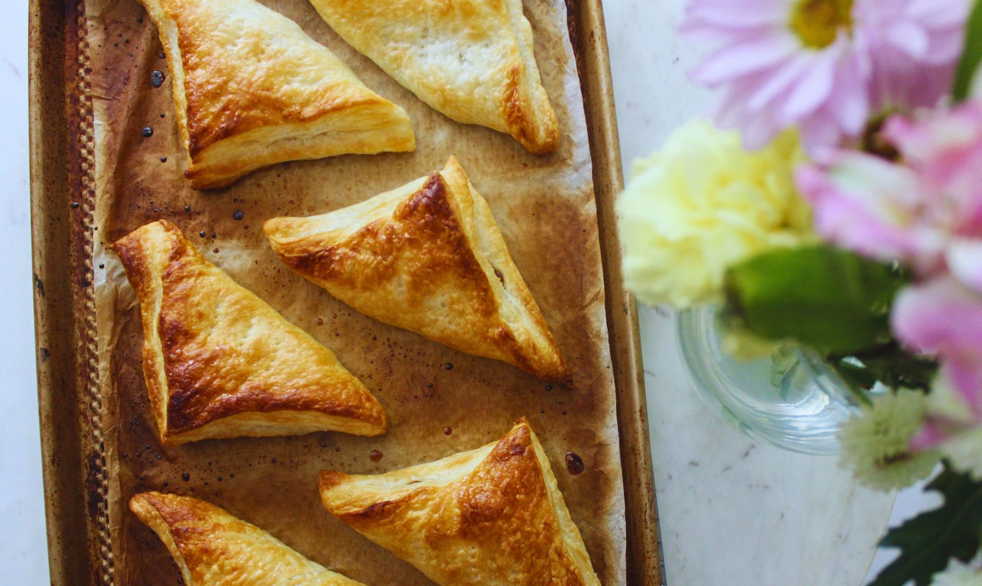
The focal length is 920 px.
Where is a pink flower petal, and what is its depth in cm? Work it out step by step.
Location: (742, 60)
Edges: (691, 76), (793, 41)
Size in pixels = √((793 - 691)² + (76 - 41)²) = 108 px
Actual size ≈ 2.8 cm
Distance from the camera = focal length · actual size / size in pixels = 920 · 2.8 / 108 = 23.9 cm
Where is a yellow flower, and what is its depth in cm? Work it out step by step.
Location: (707, 212)
Edges: (625, 271), (799, 145)
Size in pixels = √((799 - 625)² + (271 - 145)²) = 215 px
Actual size ≈ 5.6 cm
Distance from the camera = focal length · actual size / size in pixels = 920 · 5.6 / 215 = 24.0 cm
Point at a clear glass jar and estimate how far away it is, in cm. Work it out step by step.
Location: (767, 389)
Edges: (679, 339), (837, 428)
Size in pixels = √((837 - 679)² + (428 - 339)²) = 181 px
Actual size ≈ 7.8 cm
Distance from the camera = focal length · actual size / size in pixels = 920 · 7.8 / 181 = 39.6 cm
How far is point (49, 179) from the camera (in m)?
0.52
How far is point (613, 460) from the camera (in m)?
0.50
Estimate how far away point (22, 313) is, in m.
0.57
